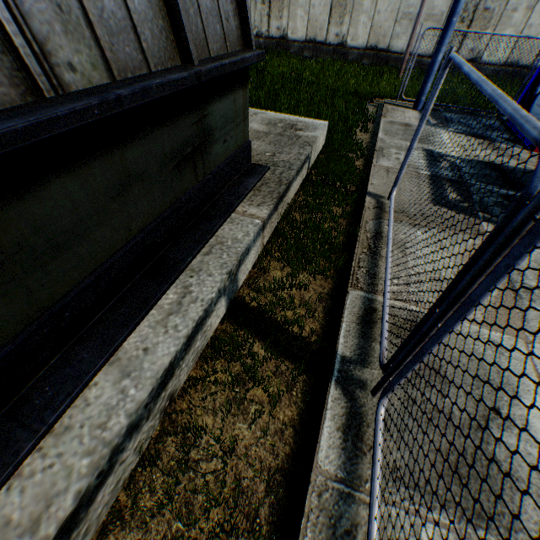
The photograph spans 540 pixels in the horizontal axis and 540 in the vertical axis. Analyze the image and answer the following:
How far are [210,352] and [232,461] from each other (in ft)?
3.34

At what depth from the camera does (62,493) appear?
4.95ft

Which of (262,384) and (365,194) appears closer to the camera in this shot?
(262,384)

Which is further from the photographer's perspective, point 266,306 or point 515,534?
point 266,306

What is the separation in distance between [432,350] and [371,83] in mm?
14630

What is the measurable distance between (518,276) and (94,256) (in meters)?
5.12

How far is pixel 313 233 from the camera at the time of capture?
4223 millimetres

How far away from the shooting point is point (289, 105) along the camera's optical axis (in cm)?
834

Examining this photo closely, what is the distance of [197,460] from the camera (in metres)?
2.21

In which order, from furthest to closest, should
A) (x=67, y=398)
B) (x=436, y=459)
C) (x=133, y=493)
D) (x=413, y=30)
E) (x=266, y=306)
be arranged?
(x=413, y=30) → (x=266, y=306) → (x=436, y=459) → (x=133, y=493) → (x=67, y=398)

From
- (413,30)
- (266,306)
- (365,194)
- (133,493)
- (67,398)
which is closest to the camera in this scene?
(67,398)

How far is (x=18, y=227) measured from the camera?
5.14 ft

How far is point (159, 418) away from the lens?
86.4 inches

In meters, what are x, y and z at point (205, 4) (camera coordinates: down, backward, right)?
(-2.65, -2.70, -0.64)

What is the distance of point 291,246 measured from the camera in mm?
4105

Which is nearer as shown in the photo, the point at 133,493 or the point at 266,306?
the point at 133,493

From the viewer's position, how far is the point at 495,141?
7.83m

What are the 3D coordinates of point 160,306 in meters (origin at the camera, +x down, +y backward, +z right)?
(0.33, -2.43, -0.98)

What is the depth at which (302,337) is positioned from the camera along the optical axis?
2904mm

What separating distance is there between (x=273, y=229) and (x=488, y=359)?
120 inches

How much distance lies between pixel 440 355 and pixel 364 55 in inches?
768

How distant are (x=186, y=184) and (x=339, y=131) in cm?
562

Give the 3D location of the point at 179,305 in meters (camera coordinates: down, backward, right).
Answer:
(0.33, -2.45, -0.82)
